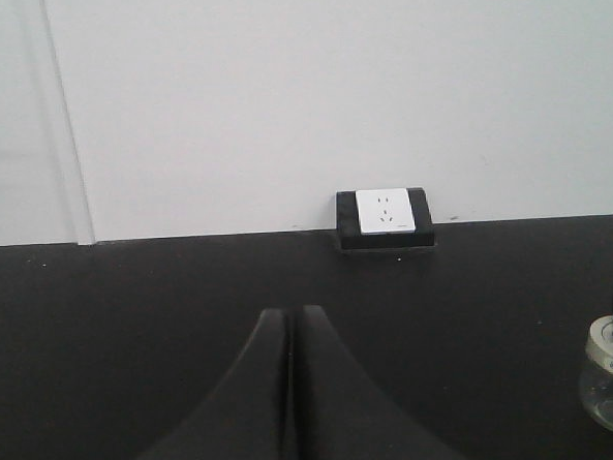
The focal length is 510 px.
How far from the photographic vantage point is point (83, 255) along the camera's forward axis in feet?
2.667

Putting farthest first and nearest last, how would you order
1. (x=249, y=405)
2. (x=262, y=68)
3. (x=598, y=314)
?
(x=262, y=68) > (x=598, y=314) > (x=249, y=405)

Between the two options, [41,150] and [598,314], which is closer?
[598,314]

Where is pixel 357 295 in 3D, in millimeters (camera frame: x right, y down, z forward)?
(68, 86, 674)

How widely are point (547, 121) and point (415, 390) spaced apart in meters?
0.539

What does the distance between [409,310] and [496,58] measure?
422 mm

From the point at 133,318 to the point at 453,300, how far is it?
407 millimetres

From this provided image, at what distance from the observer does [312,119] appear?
31.72 inches

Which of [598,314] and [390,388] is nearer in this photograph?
[390,388]

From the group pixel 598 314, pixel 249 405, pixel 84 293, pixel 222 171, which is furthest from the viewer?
pixel 222 171

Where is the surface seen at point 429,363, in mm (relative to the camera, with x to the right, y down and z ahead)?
(130, 140, 543)

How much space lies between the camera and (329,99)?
79.4 centimetres

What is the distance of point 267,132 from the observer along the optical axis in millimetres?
810

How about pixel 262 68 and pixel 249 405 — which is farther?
pixel 262 68

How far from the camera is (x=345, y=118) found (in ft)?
2.650

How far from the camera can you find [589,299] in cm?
64.8

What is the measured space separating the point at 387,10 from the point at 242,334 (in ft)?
1.664

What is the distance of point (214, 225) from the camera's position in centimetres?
87.3

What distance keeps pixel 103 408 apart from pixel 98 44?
0.521m

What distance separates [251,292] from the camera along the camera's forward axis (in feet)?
2.268

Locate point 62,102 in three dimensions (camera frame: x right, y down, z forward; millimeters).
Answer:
(-375, -196, 767)

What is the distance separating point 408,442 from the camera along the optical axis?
6.7 centimetres

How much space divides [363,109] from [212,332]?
42.3 cm
